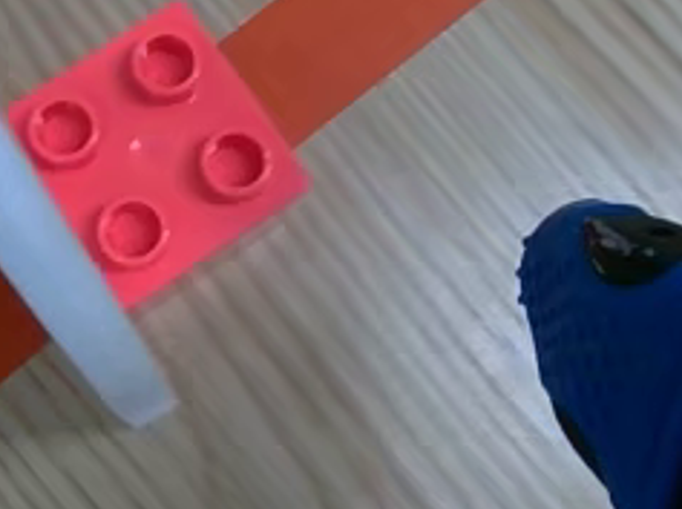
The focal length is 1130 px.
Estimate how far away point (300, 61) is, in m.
0.17
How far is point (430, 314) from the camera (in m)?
0.17
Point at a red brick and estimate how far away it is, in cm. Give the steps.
Pixel: (156, 153)
Edge pixels: (93, 56), (221, 247)
Size in pixels = sqrt((221 - 93)**2 + (247 - 56)**2) = 230 px
Actual size ~ 3.1 cm
Distance from the camera = focal length * actual size / size in pixels = 1130 * 3.1 / 230 = 15.2 cm
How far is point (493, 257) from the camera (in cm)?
17.0
